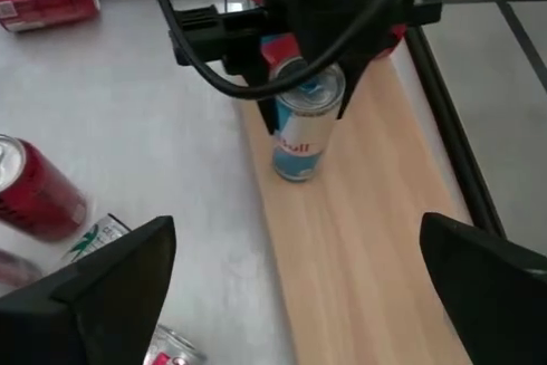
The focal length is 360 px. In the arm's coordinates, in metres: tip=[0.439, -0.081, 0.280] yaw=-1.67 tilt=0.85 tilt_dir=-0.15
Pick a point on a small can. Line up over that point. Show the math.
Small can: at (310, 104)
Going straight down, the gripper lands at: (254, 329)
Offset right in the picture ~ 0.030 m
Offset up in the picture ~ 0.135 m
Picture right, in the arm's axes = (cos(yaw), sin(yaw)) = (cos(-1.67), sin(-1.67)) = (-0.099, -0.995)
Picture up, in the arm's axes = (-sin(yaw), cos(yaw)) = (0.995, -0.099)
Move = offset right * picture right + offset up * picture up = 0.030 * (-0.099, -0.995) + 0.135 * (0.995, -0.099) = (0.131, -0.043) m
Target = tip + move = (0.439, -0.081) + (0.131, -0.043) = (0.570, -0.124) m
Distance to move = sqrt(0.131**2 + (-0.043)**2) = 0.138 m
Already lined up (within 0.02 m)? 0.138 >= 0.02, so no
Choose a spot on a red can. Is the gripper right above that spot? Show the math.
Red can: at (10, 184)
Going straight down, the gripper lands at: (254, 329)
Offset right in the picture ~ -0.189 m
Offset up in the picture ~ 0.084 m
Picture right, in the arm's axes = (cos(yaw), sin(yaw)) = (cos(-1.67), sin(-1.67)) = (-0.099, -0.995)
Picture up, in the arm's axes = (-sin(yaw), cos(yaw)) = (0.995, -0.099)
Move = offset right * picture right + offset up * picture up = -0.189 * (-0.099, -0.995) + 0.084 * (0.995, -0.099) = (0.102, 0.180) m
Target = tip + move = (0.439, -0.081) + (0.102, 0.180) = (0.541, 0.099) m
Distance to move = sqrt(0.102**2 + 0.180**2) = 0.207 m
Lined up (within 0.02 m)? 0.207 >= 0.02, so no
